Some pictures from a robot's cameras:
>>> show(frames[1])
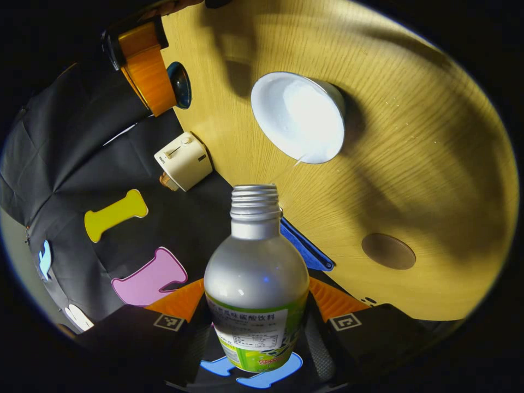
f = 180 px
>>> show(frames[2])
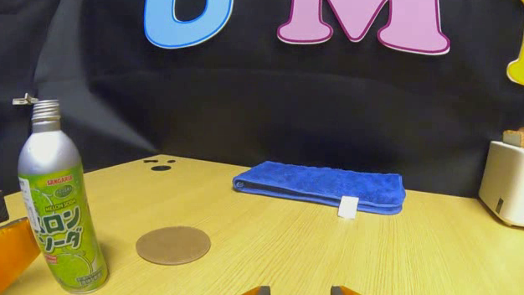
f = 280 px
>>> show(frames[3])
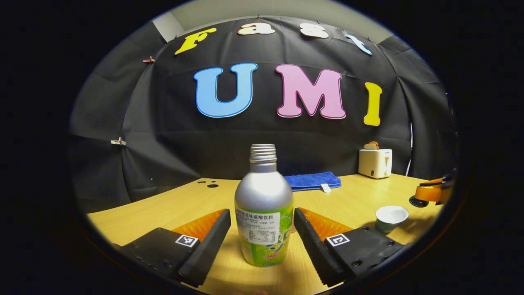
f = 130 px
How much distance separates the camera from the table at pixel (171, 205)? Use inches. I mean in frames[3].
About 11.8 in.

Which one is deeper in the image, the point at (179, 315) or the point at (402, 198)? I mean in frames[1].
The point at (402, 198).

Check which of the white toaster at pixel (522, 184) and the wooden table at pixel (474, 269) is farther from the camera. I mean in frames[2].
The white toaster.

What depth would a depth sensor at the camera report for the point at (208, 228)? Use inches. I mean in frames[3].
About 3.7 in.

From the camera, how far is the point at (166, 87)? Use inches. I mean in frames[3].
About 20.3 in.

